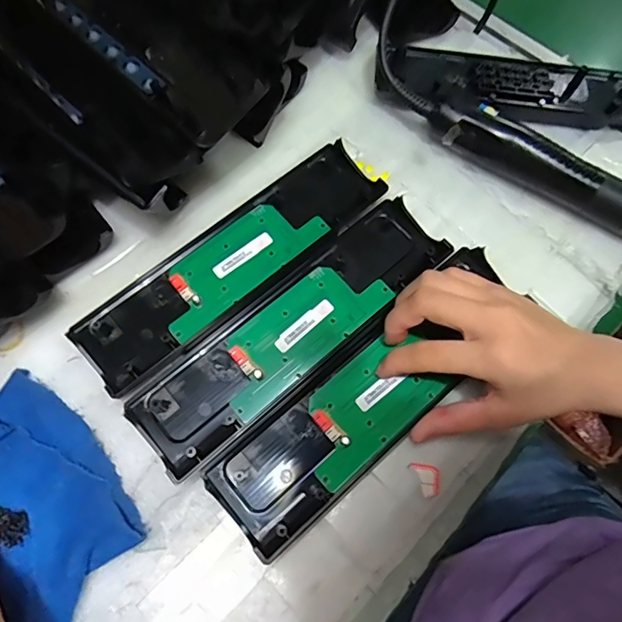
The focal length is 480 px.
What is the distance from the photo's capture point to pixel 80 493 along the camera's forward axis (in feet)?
0.977

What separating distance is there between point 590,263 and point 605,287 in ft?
0.068

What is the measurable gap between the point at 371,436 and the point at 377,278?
114 millimetres

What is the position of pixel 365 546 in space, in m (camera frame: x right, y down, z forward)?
(0.034, 0.148, 0.299)

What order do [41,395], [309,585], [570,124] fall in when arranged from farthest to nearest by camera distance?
[570,124], [41,395], [309,585]

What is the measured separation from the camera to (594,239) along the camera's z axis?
1.214 feet

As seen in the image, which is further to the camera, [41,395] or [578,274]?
[578,274]

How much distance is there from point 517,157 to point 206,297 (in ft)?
0.854

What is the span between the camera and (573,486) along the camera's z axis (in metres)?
0.491

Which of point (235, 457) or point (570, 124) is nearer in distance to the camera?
point (235, 457)

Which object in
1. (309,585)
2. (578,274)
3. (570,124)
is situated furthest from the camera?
(570,124)

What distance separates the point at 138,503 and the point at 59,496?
1.86 inches

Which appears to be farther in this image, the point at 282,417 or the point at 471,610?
the point at 471,610

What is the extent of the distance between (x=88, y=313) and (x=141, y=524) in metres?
0.150

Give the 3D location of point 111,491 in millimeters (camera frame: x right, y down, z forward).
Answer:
(-126, 114, 302)

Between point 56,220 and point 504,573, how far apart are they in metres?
0.435

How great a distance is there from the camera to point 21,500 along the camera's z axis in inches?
11.72

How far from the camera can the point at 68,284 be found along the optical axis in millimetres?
354

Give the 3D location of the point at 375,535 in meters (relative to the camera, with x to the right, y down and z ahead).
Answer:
(0.041, 0.142, 0.302)

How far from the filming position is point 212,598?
284 millimetres

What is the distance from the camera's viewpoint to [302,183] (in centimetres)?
37.8

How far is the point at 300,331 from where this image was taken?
33.5 centimetres

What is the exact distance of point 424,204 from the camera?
0.380 metres
